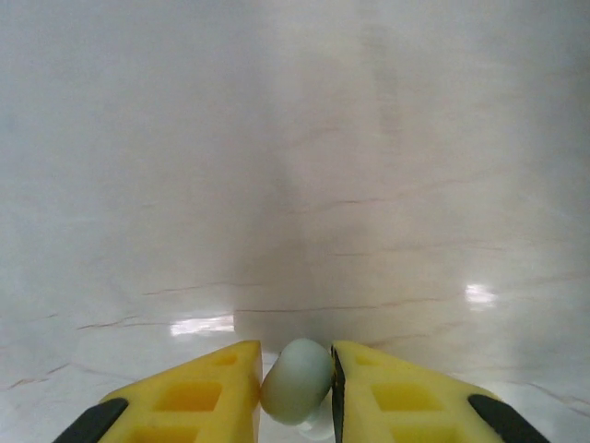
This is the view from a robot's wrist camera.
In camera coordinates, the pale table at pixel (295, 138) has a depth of 8.0 cm.
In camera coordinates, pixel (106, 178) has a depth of 9.2 cm.
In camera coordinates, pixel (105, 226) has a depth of 9.6 cm.
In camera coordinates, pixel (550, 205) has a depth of 7.5 cm.
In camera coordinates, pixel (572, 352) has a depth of 8.4 cm.
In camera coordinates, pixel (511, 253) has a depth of 7.9 cm.
